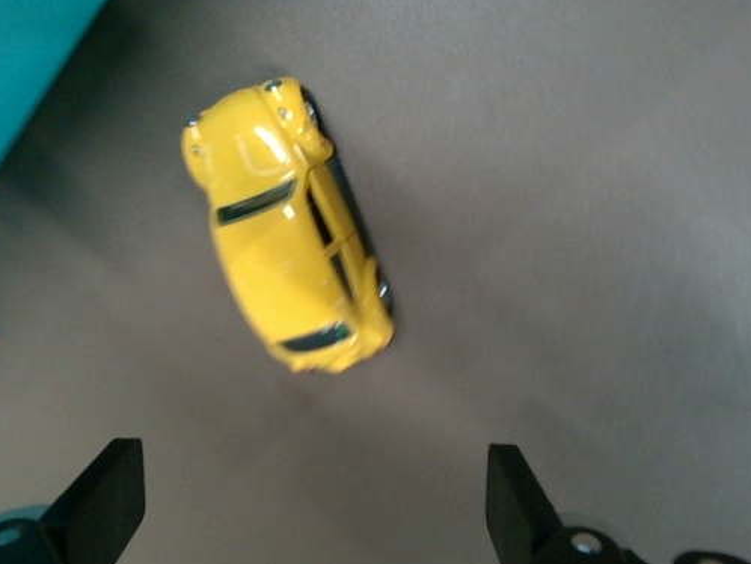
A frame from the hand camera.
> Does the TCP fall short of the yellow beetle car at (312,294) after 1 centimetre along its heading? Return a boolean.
True
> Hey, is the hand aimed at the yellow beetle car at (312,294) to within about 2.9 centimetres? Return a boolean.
False
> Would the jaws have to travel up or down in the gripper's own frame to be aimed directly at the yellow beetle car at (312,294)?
Up
